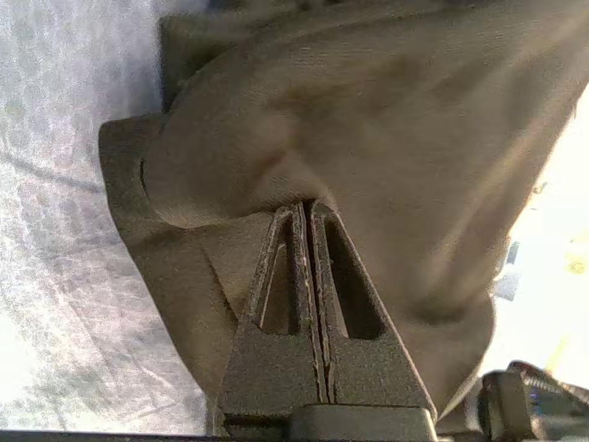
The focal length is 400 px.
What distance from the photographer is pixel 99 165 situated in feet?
0.474

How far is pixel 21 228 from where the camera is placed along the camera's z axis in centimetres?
13.0

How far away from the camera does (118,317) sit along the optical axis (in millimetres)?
174

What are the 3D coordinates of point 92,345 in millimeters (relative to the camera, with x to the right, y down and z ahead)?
(-89, 55, 168)

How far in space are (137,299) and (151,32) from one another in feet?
0.371

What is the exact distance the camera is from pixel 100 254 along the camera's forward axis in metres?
0.156

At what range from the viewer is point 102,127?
13.9 centimetres

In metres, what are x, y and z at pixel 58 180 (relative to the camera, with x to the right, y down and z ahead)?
(-0.084, -0.014, 0.135)

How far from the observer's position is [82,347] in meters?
0.164

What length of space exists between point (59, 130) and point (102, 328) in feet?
0.286

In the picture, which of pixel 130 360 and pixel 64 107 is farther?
pixel 130 360

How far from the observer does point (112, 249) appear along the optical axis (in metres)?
0.160

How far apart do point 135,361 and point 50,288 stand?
0.066 meters

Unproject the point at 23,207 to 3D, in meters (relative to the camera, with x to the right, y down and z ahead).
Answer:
(-0.092, -0.004, 0.129)

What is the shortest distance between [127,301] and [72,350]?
0.098 feet

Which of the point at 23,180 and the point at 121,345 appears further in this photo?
the point at 121,345

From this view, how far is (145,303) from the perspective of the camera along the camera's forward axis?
7.17 inches

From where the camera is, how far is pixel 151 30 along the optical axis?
0.474 ft

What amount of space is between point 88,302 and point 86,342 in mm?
20

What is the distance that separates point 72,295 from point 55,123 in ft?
0.221
